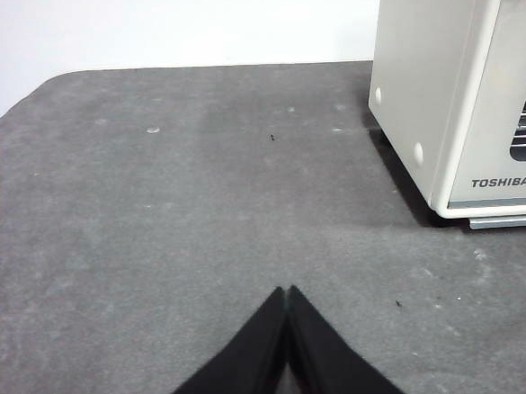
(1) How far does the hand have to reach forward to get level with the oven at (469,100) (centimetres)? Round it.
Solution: 15
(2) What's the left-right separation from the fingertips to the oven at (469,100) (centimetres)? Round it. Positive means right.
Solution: +11
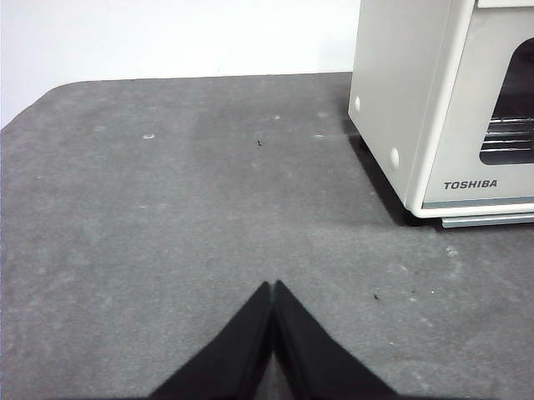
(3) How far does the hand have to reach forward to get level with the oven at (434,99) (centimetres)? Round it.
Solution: 16
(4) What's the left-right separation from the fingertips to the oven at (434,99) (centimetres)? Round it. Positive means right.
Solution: +11
